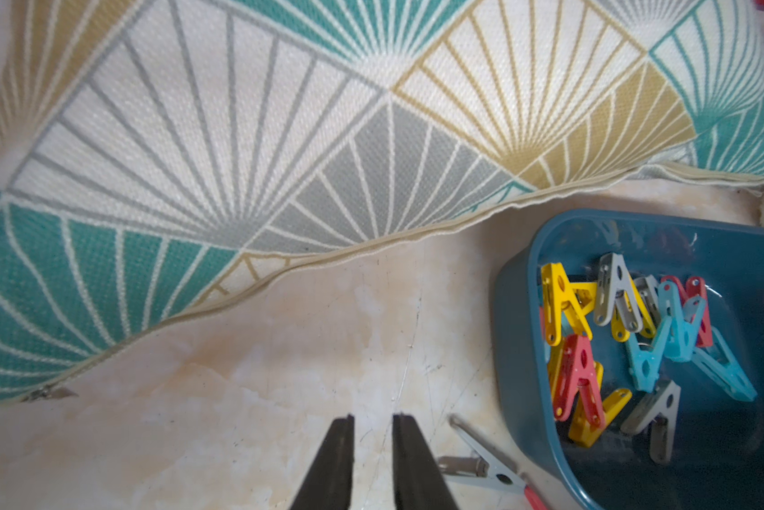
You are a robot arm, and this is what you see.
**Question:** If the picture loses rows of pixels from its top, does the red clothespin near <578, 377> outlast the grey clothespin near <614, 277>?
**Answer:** yes

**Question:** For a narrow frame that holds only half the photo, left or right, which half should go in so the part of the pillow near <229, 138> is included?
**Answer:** left

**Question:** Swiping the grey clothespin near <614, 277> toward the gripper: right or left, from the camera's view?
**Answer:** left

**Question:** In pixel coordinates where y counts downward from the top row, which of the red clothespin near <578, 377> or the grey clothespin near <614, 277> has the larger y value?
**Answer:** the red clothespin

